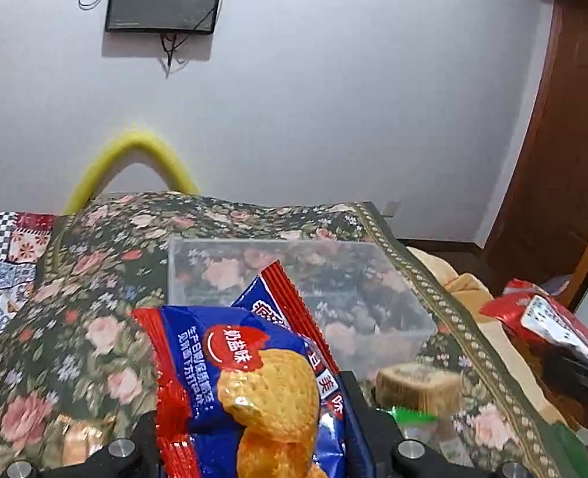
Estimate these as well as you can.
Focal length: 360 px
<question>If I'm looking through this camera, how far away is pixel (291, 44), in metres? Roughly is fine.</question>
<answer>1.28</answer>
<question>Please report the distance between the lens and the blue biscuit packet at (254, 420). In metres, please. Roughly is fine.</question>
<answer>0.07</answer>
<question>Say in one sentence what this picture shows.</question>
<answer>A blue and red packet with biscuits pictured on it is held up close to the camera, above a flowery cloth with a clear plastic container on it.</answer>
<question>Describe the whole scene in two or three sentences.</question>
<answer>A dark floral cloth is spread over a surface in a room with a pale wall, and a clear plastic container and several small packaged items rest on it. In the foreground is a shiny blue and red packet with Chinese writing and pictures of biscuits. A curved yellow object stands behind the cloth, a dark screen-like object is on the wall, and there is brown wood on the right.</answer>
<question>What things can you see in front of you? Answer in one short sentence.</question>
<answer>I can see a blue and red snack packet, a clear plastic container, a few other small packaged items, a floral cloth, a curved yellow object and a wall.</answer>
